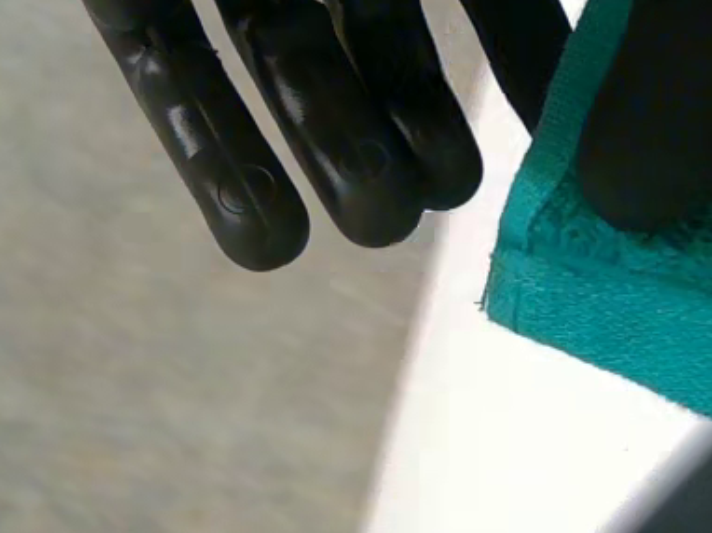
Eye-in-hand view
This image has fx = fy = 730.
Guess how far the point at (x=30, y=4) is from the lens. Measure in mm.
530 millimetres.
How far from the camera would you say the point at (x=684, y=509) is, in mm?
205 millimetres.
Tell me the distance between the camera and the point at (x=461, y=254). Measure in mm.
525 millimetres.
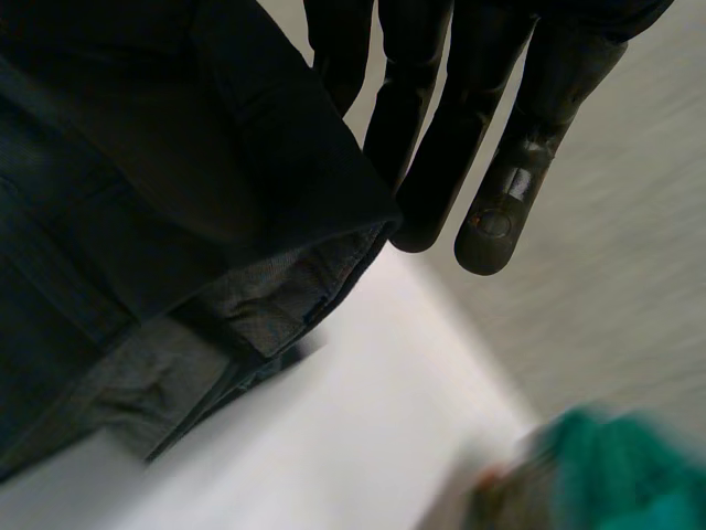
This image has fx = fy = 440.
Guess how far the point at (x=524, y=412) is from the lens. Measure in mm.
641 millimetres.
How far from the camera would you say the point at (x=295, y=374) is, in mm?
345 millimetres.
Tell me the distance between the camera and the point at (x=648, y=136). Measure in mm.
500 millimetres.
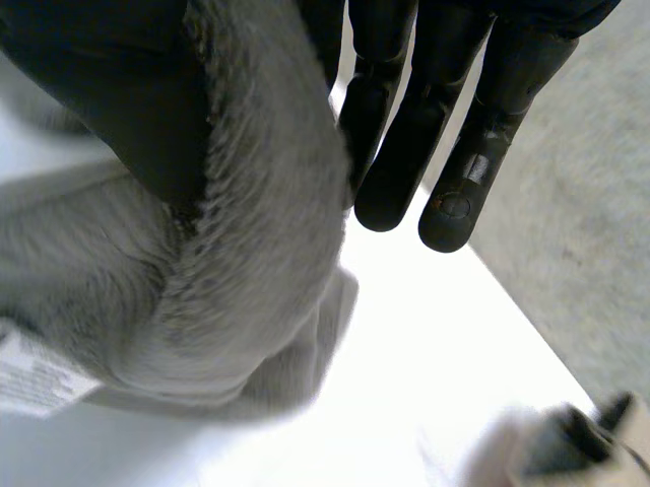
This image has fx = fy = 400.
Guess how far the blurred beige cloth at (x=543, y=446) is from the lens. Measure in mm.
321 millimetres.
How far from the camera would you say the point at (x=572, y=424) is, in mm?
341 millimetres.
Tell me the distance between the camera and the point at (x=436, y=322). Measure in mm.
448 millimetres.
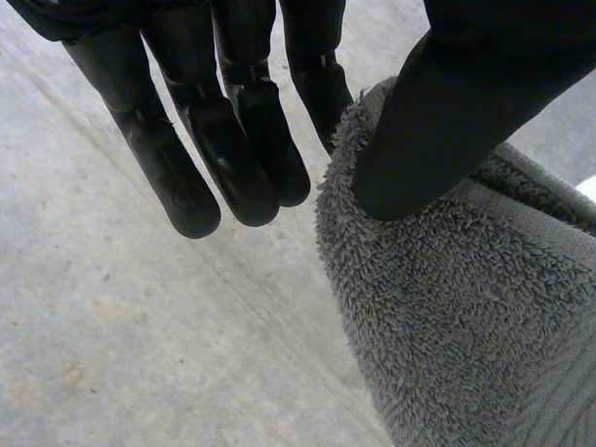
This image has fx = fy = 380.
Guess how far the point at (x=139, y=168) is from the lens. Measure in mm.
642 millimetres.
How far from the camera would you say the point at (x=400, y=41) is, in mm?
852 millimetres.
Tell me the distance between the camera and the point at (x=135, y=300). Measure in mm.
576 millimetres.
